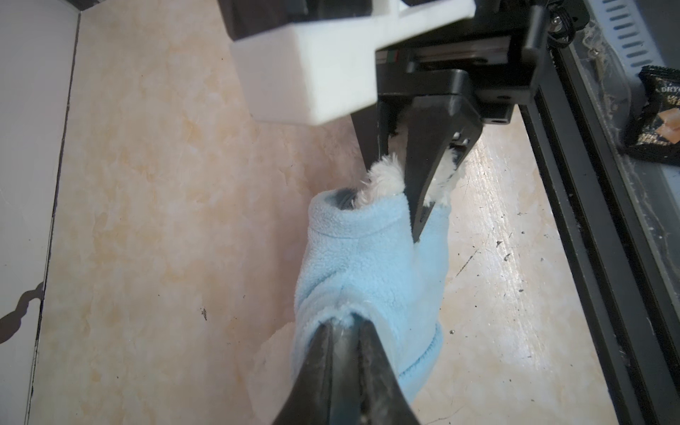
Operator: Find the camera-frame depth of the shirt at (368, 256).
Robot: That's 11.5 centimeters.
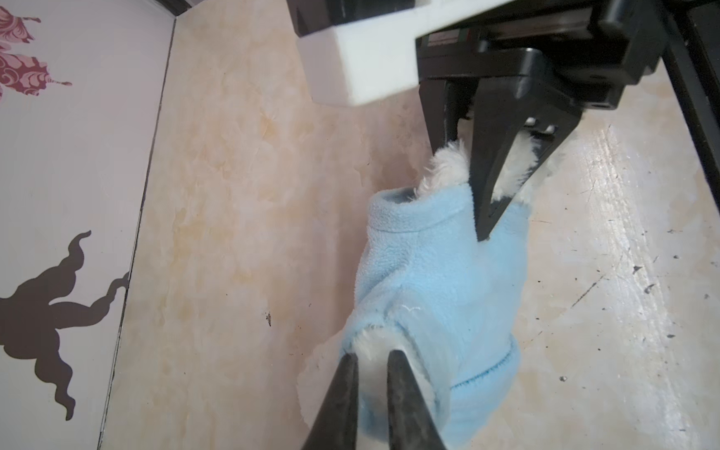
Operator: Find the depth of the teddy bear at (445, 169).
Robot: That's 13.8 centimeters.
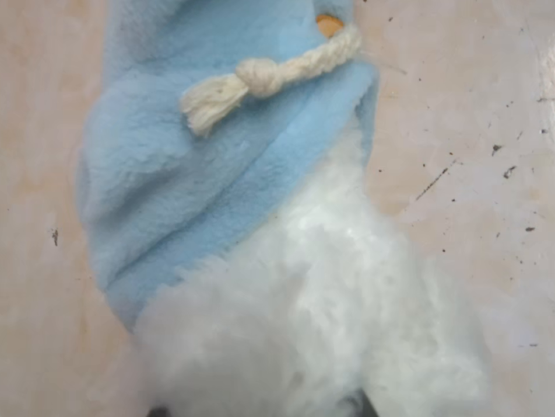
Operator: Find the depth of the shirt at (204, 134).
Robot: That's 8.4 centimeters.
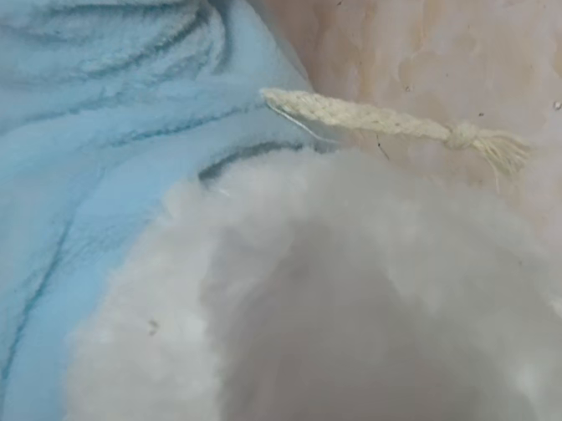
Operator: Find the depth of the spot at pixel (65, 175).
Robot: That's 12.8 centimeters.
